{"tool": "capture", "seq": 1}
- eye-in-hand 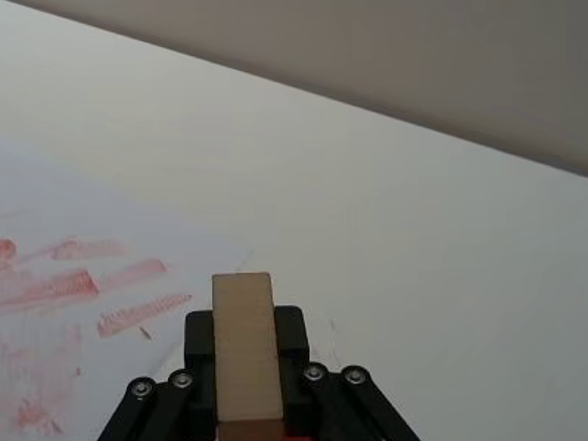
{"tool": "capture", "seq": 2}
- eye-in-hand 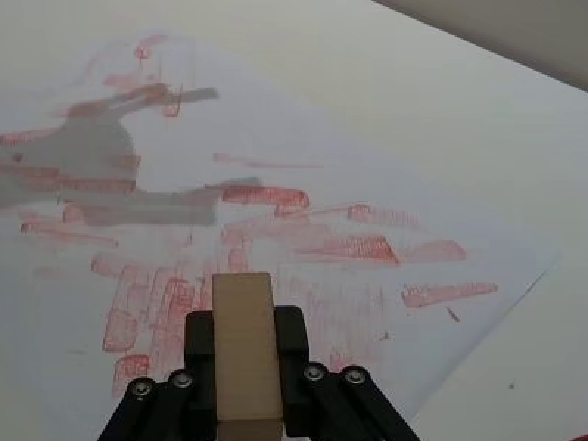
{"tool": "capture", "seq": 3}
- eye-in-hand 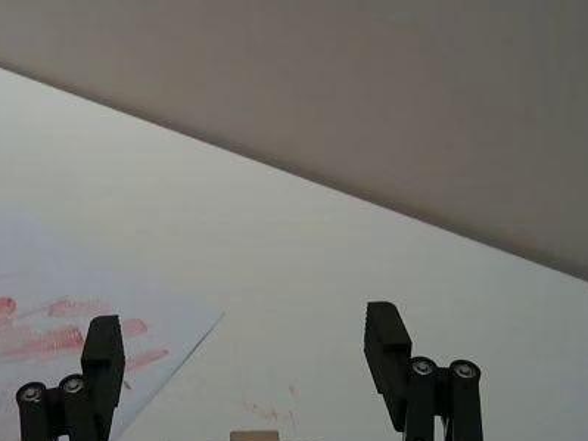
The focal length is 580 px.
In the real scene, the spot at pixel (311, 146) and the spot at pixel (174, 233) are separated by 12.9 centimetres, point to point.
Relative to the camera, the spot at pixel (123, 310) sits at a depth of 30.7 centimetres.
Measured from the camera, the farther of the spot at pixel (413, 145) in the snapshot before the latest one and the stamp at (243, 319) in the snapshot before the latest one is the spot at pixel (413, 145) in the snapshot before the latest one.
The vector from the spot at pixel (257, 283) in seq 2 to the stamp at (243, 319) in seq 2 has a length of 1.1 centimetres.
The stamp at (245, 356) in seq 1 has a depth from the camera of 15.3 centimetres.
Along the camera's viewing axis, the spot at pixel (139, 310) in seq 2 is 22.6 centimetres out.
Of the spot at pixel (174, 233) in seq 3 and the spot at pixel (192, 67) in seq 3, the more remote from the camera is the spot at pixel (192, 67) in seq 3.
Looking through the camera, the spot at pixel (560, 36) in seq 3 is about 33.7 centimetres away.
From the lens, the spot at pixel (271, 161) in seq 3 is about 44.8 centimetres away.
